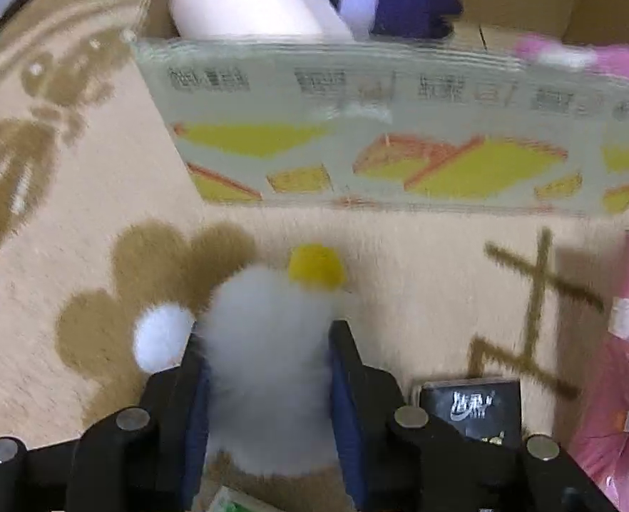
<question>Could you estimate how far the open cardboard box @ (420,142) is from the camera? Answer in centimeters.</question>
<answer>16 centimeters.</answer>
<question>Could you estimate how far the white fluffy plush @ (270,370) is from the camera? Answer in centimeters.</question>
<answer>10 centimeters.</answer>
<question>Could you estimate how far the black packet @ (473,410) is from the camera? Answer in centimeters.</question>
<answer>16 centimeters.</answer>
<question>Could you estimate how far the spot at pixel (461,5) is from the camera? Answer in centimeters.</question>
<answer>20 centimeters.</answer>
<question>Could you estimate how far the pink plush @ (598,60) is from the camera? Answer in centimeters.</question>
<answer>18 centimeters.</answer>
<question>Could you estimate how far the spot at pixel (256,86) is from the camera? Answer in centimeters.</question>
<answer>13 centimeters.</answer>
